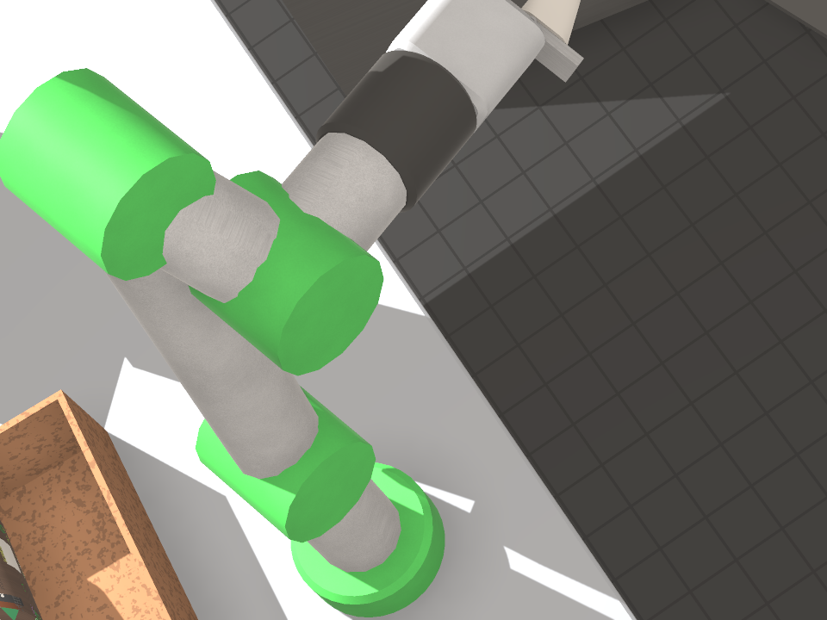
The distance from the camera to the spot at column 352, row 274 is 1.30 meters.
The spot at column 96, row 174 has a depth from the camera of 1.23 meters.
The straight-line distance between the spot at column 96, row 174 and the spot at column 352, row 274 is 0.14 meters.
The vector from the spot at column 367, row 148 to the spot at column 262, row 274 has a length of 0.09 meters.
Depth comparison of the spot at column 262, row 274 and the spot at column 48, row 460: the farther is the spot at column 48, row 460.
